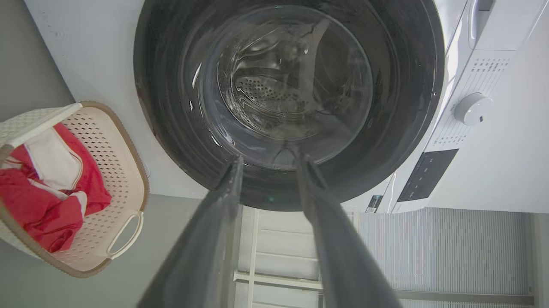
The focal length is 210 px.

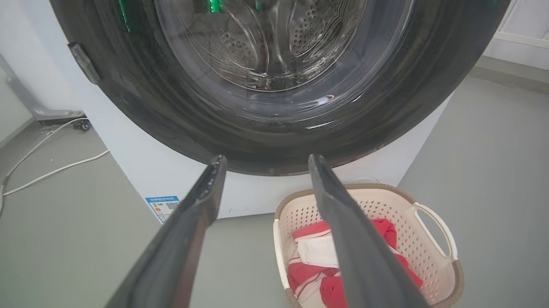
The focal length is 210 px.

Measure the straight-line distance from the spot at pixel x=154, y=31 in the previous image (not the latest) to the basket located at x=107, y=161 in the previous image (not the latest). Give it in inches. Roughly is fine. I'd say 14 inches.
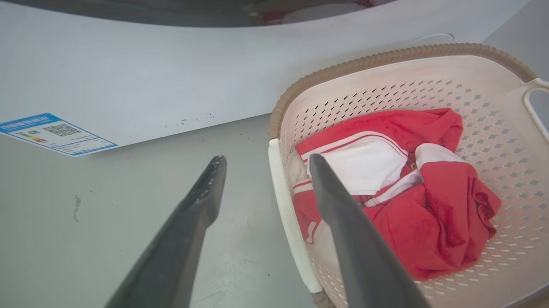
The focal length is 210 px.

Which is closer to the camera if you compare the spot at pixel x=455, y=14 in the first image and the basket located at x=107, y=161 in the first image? Going with the spot at pixel x=455, y=14 in the first image.
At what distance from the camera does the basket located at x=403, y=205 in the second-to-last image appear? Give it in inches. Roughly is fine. The depth is 18 inches.
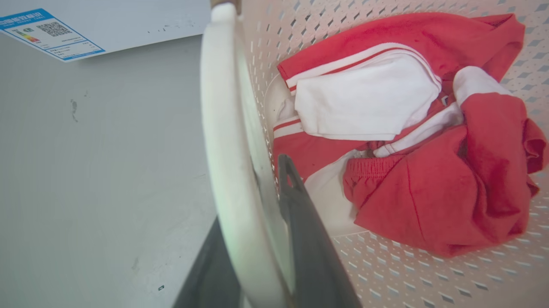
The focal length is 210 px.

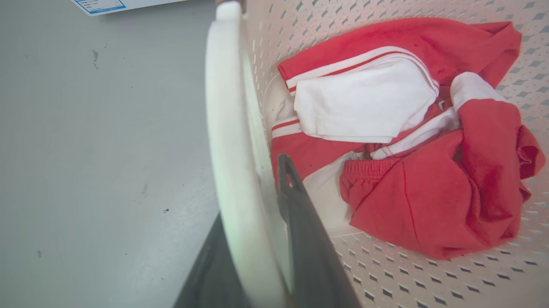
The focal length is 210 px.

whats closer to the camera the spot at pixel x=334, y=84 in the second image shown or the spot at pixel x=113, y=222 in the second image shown The spot at pixel x=334, y=84 in the second image shown is nearer.
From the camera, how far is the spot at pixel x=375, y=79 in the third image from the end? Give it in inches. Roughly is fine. It's 10 inches away.
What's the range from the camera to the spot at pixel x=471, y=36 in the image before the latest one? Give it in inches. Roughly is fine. The spot at pixel x=471, y=36 in the image before the latest one sits about 8 inches away.
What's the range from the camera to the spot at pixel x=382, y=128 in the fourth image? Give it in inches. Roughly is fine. It's roughly 8 inches from the lens.
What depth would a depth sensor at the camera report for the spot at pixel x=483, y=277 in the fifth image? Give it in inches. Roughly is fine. About 5 inches.
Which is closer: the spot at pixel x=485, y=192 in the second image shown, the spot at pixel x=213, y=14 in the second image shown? The spot at pixel x=213, y=14 in the second image shown is nearer.
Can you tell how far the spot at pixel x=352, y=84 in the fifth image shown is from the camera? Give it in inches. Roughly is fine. Its depth is about 8 inches.
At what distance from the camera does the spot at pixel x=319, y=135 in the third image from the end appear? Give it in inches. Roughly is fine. The camera is 13 inches from the spot at pixel x=319, y=135 in the third image from the end.
